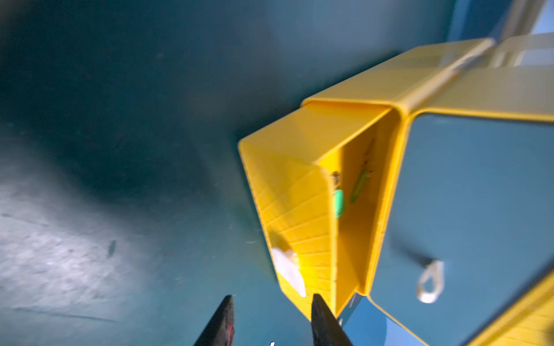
Prompt: how far away is the open yellow drawer at pixel (x=288, y=192) from the camera in this shot
[centimetres] Use a full sentence.
Response: The camera is separated from the open yellow drawer at pixel (x=288, y=192) by 10 centimeters.

Prompt: how far away is the surface at (x=266, y=179) from the camera in this shot
[centimetres] Use a full sentence.
Response: The camera is separated from the surface at (x=266, y=179) by 12 centimeters.

Prompt: how far away is the surface at (x=475, y=182) from the camera in this shot
[centimetres] Use a full sentence.
Response: The camera is separated from the surface at (x=475, y=182) by 9 centimeters.

Prompt: how far away is the surface at (x=220, y=236) from the camera in this shot
[centimetres] Use a full sentence.
Response: The camera is separated from the surface at (x=220, y=236) by 14 centimeters.

